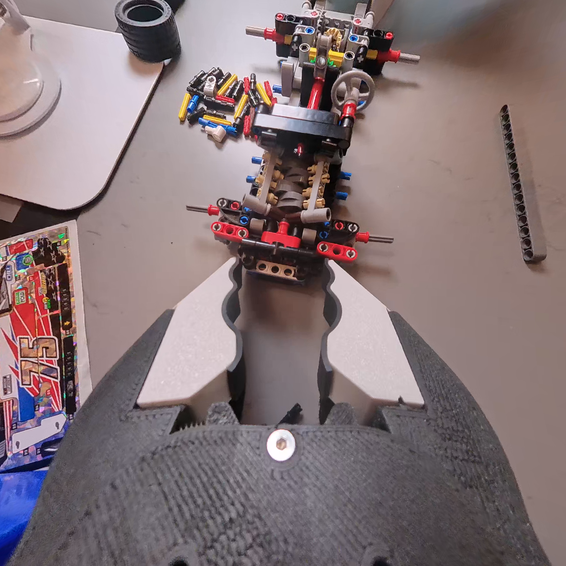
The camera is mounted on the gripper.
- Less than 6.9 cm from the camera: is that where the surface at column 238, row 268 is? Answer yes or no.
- no
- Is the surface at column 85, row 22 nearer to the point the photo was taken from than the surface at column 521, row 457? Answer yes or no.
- no
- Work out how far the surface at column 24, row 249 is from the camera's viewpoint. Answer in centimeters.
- 17.6 cm
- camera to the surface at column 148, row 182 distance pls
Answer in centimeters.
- 18.3 cm
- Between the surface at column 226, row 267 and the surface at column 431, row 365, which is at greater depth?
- the surface at column 226, row 267
